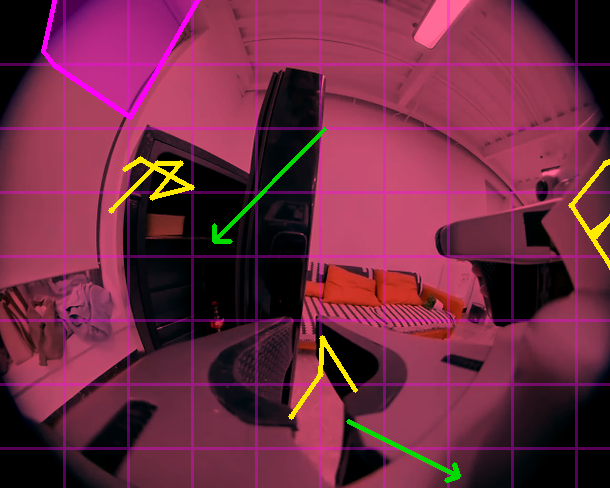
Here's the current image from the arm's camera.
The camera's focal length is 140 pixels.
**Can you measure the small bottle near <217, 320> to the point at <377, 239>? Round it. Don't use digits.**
One hundred sixty-one centimetres.

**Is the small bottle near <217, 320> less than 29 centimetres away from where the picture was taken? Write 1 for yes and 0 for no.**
0

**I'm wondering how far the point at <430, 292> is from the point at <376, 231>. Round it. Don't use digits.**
Ninety-one centimetres.

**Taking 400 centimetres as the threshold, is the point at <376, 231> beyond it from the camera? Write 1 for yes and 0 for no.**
0

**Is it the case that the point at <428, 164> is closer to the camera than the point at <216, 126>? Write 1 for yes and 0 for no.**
0

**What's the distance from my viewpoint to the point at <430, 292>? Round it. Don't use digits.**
One hundred twenty-one centimetres.

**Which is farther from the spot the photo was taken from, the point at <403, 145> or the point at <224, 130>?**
The point at <403, 145>.

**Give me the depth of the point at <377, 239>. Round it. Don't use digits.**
One hundred fifty-two centimetres.

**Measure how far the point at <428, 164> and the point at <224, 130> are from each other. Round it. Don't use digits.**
Two hundred fifty-seven centimetres.

